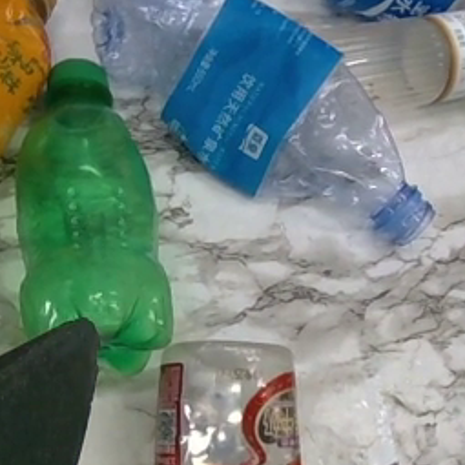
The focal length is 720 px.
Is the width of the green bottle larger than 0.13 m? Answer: no
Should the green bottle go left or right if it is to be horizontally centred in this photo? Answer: right
